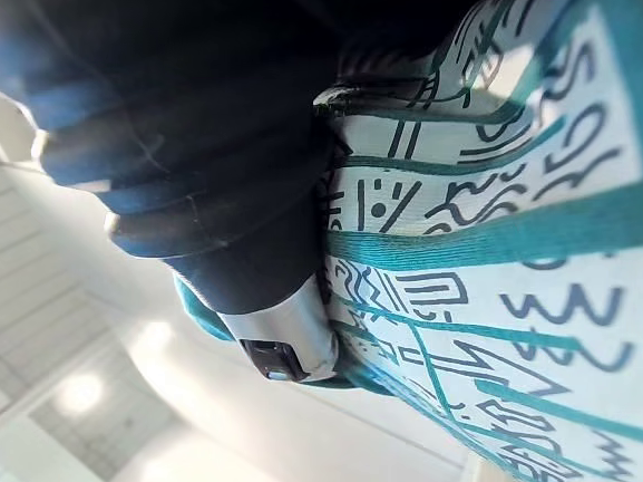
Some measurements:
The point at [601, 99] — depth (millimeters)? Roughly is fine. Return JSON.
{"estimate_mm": 83}

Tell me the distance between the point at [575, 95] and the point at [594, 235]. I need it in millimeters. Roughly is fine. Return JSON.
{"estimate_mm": 36}

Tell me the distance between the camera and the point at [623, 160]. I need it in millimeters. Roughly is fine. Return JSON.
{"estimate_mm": 81}

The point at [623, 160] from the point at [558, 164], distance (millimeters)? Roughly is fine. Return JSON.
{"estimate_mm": 13}

